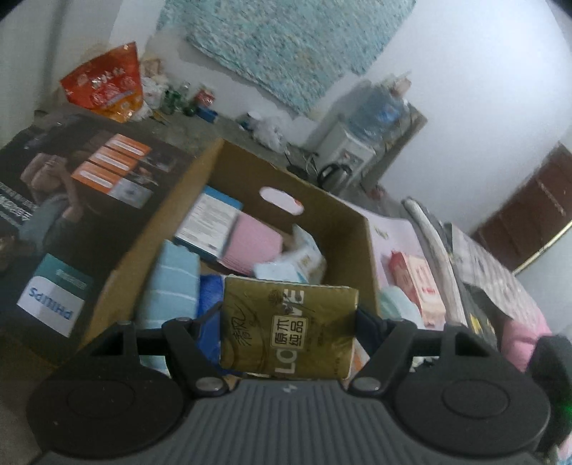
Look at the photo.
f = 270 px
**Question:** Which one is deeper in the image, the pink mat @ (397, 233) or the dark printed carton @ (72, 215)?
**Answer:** The pink mat is more distant.

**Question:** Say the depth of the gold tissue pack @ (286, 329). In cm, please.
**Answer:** Estimated at 12.6 cm.

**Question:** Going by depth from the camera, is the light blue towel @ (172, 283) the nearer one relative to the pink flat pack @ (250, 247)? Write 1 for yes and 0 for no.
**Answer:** 1

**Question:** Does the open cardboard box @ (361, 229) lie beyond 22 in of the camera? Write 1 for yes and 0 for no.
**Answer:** 0

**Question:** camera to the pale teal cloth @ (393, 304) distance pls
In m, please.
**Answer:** About 0.379 m.

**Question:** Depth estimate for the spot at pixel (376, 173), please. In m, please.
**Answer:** I'd say 1.900 m.

